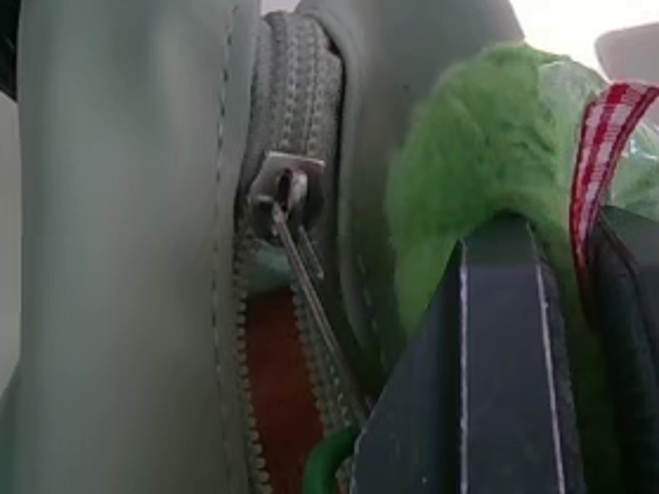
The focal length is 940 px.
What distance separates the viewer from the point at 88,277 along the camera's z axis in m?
0.106

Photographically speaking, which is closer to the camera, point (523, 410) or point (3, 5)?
point (523, 410)

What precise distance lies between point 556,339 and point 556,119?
1.19 inches

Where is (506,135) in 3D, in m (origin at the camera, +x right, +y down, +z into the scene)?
(0.018, -0.011, 0.093)

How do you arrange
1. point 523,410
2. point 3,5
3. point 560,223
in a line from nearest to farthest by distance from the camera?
point 523,410, point 560,223, point 3,5

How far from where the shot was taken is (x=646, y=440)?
0.062 m

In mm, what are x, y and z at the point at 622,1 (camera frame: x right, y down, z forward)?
(111, -93, 338)

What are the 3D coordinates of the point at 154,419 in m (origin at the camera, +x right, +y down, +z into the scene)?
(-0.017, 0.017, 0.099)

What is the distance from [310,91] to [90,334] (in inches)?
1.62

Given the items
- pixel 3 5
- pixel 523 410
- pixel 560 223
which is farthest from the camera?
pixel 3 5

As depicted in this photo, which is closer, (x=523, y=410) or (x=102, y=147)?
(x=523, y=410)

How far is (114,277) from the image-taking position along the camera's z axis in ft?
0.347

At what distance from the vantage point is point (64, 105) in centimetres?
11.6

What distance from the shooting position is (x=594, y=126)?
0.292 feet

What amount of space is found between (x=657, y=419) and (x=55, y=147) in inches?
3.10

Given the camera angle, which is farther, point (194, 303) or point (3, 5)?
point (3, 5)

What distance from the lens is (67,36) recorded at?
0.120 metres

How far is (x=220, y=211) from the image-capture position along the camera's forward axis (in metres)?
0.111

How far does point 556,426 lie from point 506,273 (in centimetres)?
1.8

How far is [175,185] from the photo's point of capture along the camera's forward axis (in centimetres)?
11.1

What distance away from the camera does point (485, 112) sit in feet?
0.316
